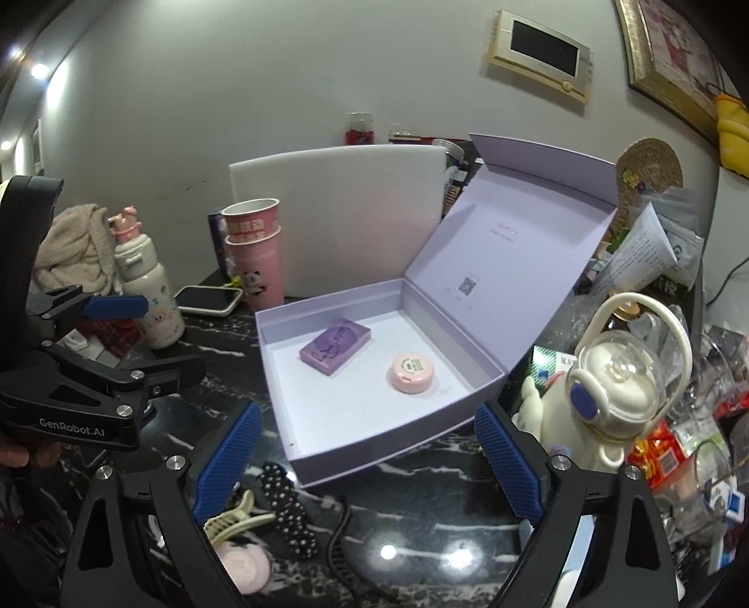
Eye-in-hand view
Q: In a depth map from this camera where larger values mean farther, would the purple palette have a smaller value than the dotted black clip?
A: No
Q: If a robot misplaced the round pink compact onto the dotted black clip's location, which direction in the image fixes it, right or left?
A: Right
Q: If the dotted black clip is towed to the right on screen, is it being pulled toward the round pink compact?
A: Yes
Q: If the two were slid sideways, each keeping its distance from the camera, until they overlapped in the picture, which of the purple palette or the dotted black clip would be partly hidden?
A: The purple palette
